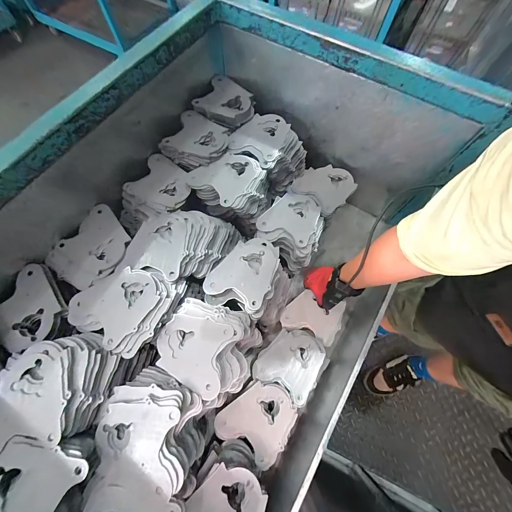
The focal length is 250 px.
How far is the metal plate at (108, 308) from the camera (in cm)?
48.0
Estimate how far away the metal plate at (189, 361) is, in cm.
46.0
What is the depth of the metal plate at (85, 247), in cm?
54.6
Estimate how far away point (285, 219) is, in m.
0.603
